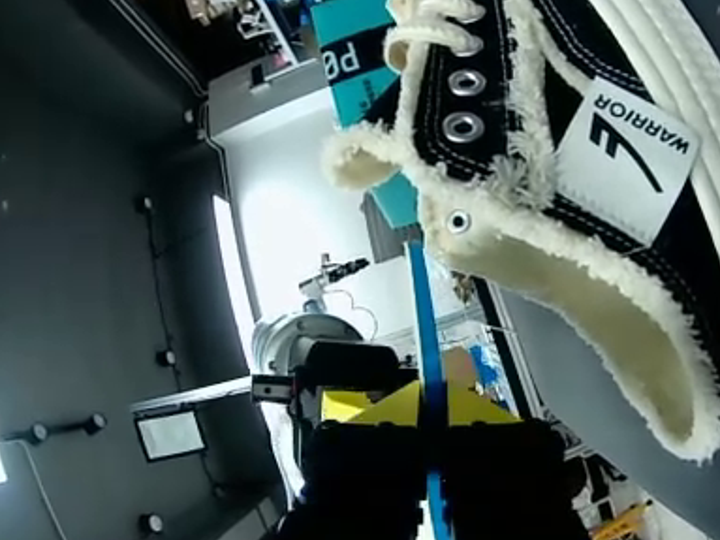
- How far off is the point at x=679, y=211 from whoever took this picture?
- 0.07m
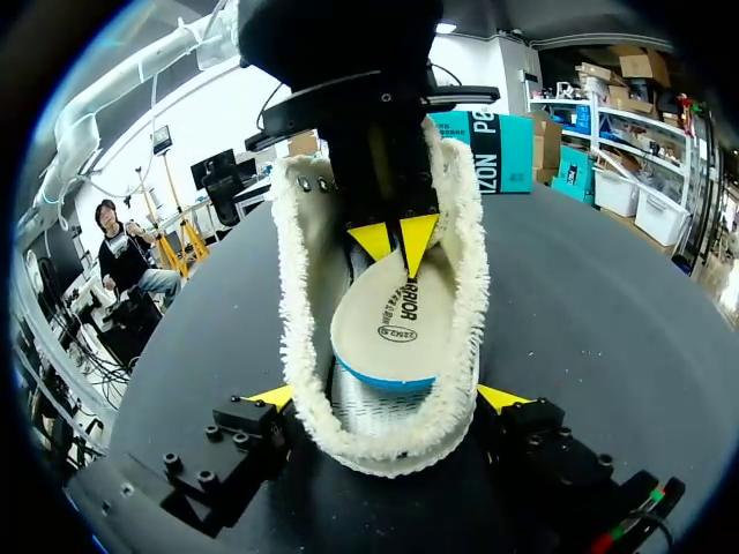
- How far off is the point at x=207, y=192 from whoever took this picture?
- 1.71m
